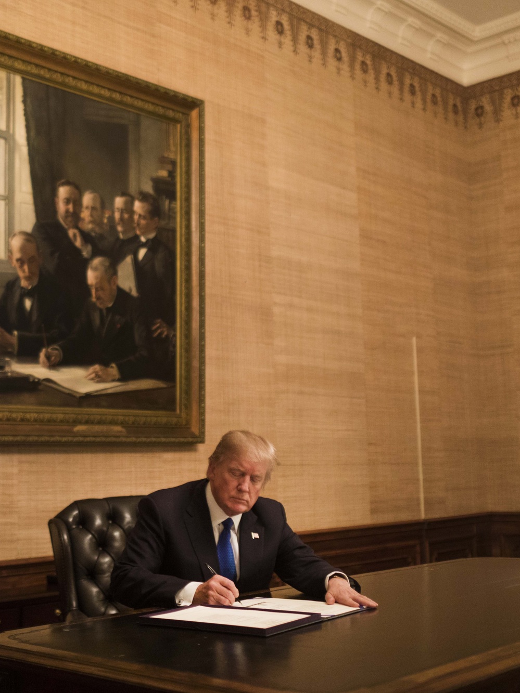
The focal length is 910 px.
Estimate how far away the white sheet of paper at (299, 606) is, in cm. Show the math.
Edge pixels: (234, 604), (365, 607)
Actual size ~ 36.9 cm
Size in the image = sqrt((365 - 234)**2 + (607 - 604)**2) = 131 px
Distance = focal length * actual size / size in the image = 910 * 36.9 / 131 = 256.3 cm
